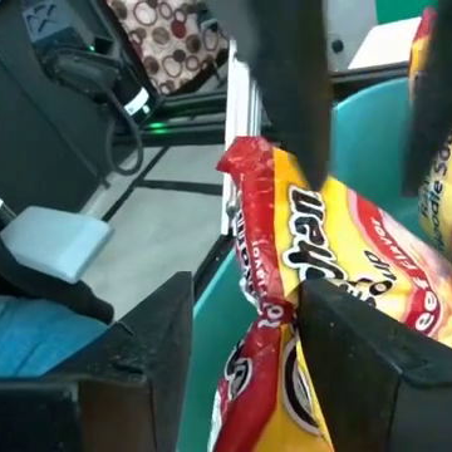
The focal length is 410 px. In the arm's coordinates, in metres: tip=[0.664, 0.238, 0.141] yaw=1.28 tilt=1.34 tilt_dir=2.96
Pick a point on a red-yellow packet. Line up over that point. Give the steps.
Red-yellow packet: pixel (310, 234)
Where the gripper would land: (253, 296)
Gap right in the image ≈ 0.019 m
Gap up in the image ≈ 0.009 m
Image right, in the arm's axes = (cos(yaw), sin(yaw)) = (cos(1.28), sin(1.28)) = (0.287, 0.958)
Image up, in the arm's axes = (-sin(yaw), cos(yaw)) = (-0.958, 0.287)
Move = gap right · image right + gap up · image up = 0.019 · (0.287, 0.958) + 0.009 · (-0.958, 0.287) = (-0.003, 0.021) m
Target = tip + move = (0.664, 0.238) + (-0.003, 0.021) = (0.661, 0.259) m
Length of the move = √((-0.003)² + 0.021²) = 0.021 m
Lined up already (within 0.02 m)? 0.021 ≥ 0.02, so no
